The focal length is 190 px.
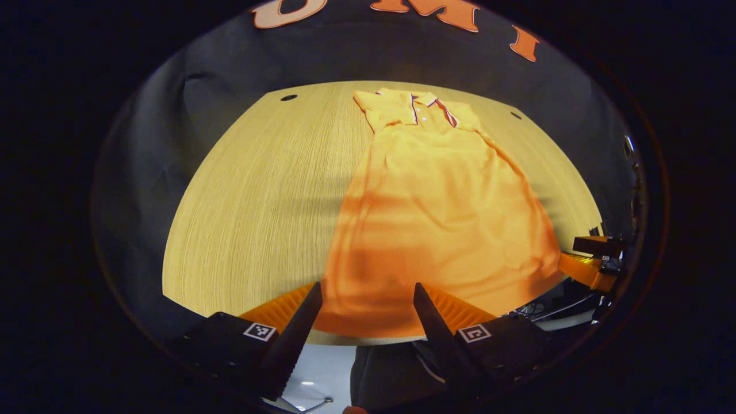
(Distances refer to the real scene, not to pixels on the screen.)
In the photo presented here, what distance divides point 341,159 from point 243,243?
8.71 inches

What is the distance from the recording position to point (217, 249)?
0.707 ft

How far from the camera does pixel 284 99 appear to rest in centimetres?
46.7

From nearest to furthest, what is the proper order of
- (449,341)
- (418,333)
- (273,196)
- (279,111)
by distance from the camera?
1. (449,341)
2. (418,333)
3. (273,196)
4. (279,111)

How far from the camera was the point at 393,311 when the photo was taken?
0.574ft

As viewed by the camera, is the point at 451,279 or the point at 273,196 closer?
the point at 451,279

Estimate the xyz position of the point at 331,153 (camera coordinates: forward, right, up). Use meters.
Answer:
(0.309, -0.062, 0.118)

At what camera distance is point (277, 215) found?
0.247 metres

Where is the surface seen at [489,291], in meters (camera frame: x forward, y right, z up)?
(0.175, 0.158, -0.116)

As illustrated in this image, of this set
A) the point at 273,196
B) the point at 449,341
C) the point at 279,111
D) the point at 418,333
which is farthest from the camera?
the point at 279,111

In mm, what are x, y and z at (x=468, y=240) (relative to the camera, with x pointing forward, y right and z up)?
(215, 136, -43)

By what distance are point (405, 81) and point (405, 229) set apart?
2.172 feet

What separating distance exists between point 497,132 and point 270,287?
623mm

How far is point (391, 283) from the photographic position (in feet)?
0.636

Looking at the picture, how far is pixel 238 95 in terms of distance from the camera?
387mm

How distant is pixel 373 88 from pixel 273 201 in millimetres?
526

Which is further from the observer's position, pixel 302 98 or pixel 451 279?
pixel 302 98

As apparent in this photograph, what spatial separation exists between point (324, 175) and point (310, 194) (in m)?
0.044

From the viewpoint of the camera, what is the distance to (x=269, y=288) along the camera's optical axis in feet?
0.632

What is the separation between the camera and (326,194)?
26.4cm

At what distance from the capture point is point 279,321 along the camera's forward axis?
78mm

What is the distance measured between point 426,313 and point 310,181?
256 millimetres

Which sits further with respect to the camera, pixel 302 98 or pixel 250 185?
pixel 302 98
